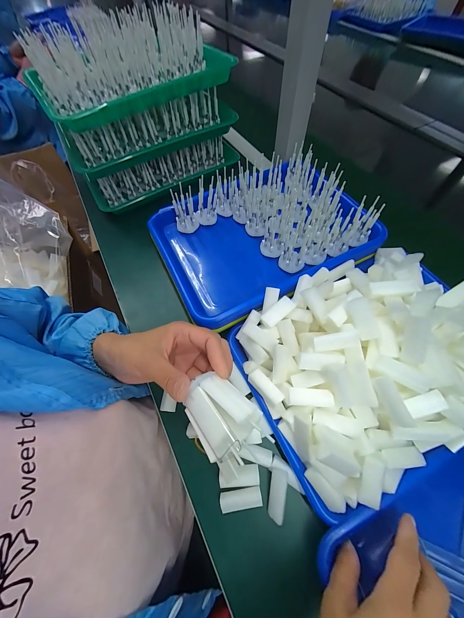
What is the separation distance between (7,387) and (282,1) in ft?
7.121

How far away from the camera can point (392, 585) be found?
0.583 feet

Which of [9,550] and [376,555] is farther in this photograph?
[376,555]

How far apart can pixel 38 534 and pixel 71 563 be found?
31 mm

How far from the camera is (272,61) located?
103.8 cm

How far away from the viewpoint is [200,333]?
0.230 m

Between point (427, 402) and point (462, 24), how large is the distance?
1.485 metres

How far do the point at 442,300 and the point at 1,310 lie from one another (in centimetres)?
49.3

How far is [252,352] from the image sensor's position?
11.57 inches

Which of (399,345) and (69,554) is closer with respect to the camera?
(69,554)

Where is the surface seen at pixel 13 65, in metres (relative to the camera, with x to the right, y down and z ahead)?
(-0.783, -0.873, 0.833)

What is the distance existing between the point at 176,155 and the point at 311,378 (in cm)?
52.2

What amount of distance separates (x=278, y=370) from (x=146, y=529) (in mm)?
196

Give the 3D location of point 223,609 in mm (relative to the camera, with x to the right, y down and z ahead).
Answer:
(-16, 529, 410)

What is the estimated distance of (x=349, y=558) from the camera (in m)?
0.214

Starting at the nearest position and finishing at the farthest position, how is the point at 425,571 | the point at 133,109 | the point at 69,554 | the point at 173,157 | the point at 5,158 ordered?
1. the point at 69,554
2. the point at 425,571
3. the point at 133,109
4. the point at 173,157
5. the point at 5,158

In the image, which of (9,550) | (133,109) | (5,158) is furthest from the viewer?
(5,158)

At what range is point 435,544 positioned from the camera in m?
0.229

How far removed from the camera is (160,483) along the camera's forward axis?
0.265 m

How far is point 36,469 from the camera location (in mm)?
159

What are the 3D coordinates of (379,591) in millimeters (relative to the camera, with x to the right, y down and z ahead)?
(113, 216, 178)

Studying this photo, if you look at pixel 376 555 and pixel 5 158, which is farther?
pixel 5 158

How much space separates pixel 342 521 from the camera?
0.231 m
